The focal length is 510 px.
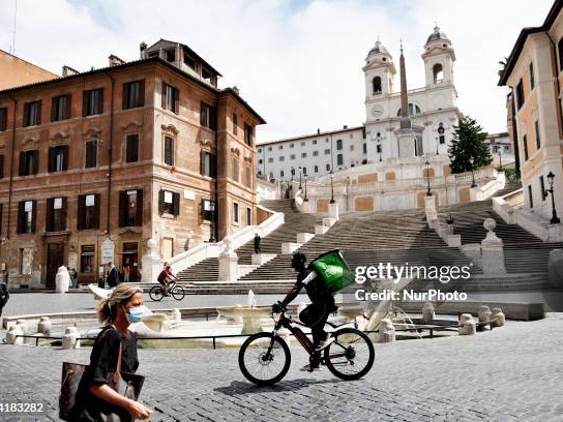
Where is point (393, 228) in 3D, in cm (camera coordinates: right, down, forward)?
(720, 109, 3238)

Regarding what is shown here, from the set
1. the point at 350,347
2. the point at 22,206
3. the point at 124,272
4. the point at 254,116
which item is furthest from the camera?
the point at 254,116

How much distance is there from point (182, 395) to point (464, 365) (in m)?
4.24

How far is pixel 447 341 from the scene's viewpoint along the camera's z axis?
1025cm

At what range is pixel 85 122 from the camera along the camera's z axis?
36.0 m

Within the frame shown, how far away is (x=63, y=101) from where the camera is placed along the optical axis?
3713 cm

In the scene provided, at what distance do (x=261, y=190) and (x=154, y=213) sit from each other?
24.8 m

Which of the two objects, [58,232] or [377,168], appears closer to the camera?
[58,232]

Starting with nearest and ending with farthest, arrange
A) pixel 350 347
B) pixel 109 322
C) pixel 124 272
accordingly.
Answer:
pixel 109 322
pixel 350 347
pixel 124 272

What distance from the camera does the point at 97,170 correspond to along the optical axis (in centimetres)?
3511

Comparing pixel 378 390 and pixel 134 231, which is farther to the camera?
pixel 134 231

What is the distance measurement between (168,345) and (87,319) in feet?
18.9

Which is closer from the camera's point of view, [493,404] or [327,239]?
[493,404]

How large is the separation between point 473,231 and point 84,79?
28245 mm

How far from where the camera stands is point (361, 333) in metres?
6.69

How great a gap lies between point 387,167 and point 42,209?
43460mm

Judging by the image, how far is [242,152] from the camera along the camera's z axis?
42247 millimetres

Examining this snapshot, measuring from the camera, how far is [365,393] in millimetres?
5949

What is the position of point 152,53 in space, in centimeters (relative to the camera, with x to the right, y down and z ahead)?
(-1025, -1257, 4037)

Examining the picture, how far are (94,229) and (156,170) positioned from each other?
19.4ft

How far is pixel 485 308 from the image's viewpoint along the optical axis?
13.0 meters

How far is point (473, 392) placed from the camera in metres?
5.92

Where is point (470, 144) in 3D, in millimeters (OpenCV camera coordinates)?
(23380, -8264, 62434)
